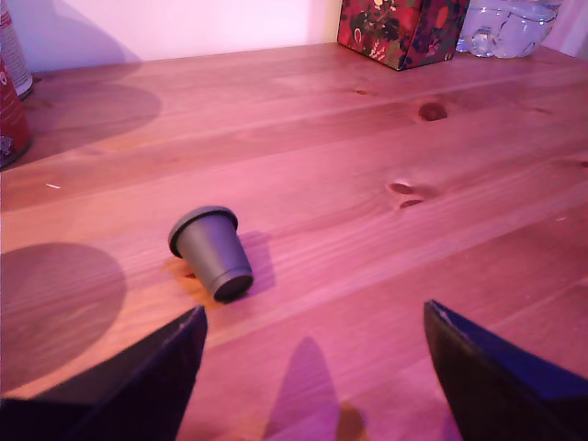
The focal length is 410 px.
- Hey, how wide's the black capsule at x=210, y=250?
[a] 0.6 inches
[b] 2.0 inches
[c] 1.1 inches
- [c] 1.1 inches
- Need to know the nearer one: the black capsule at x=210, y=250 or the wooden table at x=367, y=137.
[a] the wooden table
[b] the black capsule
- [b] the black capsule
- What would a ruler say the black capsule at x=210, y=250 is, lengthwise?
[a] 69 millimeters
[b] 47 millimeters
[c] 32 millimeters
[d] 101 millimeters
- [b] 47 millimeters
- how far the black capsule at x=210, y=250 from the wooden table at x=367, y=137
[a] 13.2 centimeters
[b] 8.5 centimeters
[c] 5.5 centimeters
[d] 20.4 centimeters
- [d] 20.4 centimeters
